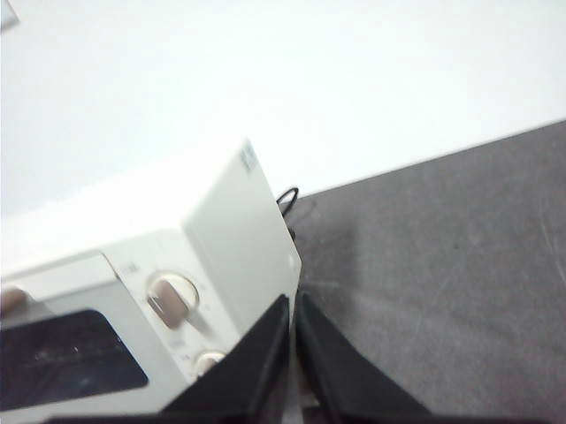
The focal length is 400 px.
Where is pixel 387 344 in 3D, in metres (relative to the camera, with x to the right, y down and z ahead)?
(0.092, 0.126, 0.378)

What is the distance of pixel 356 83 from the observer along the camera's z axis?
673 mm

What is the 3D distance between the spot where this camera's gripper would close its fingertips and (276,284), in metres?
0.27

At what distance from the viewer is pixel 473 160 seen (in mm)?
658

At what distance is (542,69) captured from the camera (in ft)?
2.08

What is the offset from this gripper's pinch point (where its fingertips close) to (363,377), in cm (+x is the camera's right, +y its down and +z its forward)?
(1.3, 0.2, -4.7)

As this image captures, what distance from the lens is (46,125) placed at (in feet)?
2.53

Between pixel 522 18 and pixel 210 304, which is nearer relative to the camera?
pixel 210 304

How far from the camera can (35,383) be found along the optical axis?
360 millimetres

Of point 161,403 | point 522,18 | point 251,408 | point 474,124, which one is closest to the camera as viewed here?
point 251,408

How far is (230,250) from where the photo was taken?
1.036ft

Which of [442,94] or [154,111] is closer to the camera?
[442,94]

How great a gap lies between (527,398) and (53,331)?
363mm

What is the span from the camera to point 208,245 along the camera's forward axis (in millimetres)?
284

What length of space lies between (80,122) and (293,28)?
1.438ft

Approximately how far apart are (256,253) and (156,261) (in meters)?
0.11

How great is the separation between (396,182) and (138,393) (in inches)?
20.17

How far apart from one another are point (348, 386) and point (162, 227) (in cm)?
21.1

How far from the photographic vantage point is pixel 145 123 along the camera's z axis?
747 mm

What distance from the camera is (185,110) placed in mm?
728

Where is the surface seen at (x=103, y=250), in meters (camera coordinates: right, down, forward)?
(-0.128, 0.027, 0.273)

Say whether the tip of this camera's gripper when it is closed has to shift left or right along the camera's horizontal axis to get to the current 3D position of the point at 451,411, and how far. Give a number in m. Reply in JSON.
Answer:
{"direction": "right", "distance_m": 0.119}

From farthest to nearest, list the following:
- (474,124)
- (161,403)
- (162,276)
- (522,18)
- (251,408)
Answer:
(474,124), (522,18), (161,403), (162,276), (251,408)

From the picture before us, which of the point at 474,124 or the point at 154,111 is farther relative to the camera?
the point at 154,111

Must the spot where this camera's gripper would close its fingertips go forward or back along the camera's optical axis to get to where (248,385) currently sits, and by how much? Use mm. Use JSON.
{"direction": "back", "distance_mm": 49}

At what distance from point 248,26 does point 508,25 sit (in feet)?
1.32

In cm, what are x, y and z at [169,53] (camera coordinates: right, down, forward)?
(-20.5, -26.9, 68.3)
